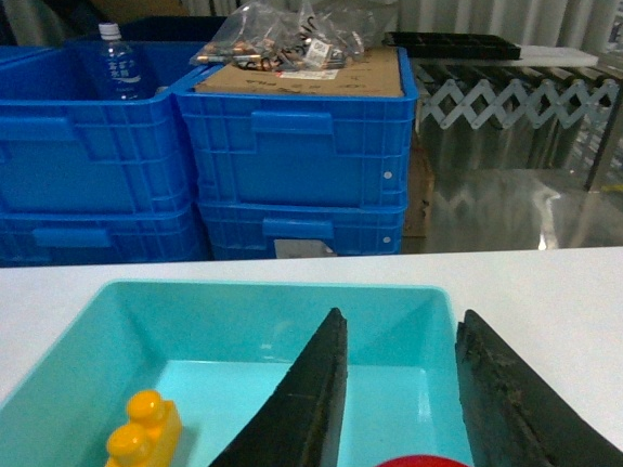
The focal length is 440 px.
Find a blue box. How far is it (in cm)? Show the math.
Position in the image: (289, 150)
Edges: (193, 147), (411, 127)
Apparent size = sqrt((411 - 193)**2 + (147 - 127)**2) = 219 px
Physical size ~ 29.8 cm
Distance = focal length * physical size / apparent size = 440 * 29.8 / 219 = 59.9 cm
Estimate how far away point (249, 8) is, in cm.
73.0
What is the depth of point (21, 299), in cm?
53.3
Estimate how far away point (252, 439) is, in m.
0.065
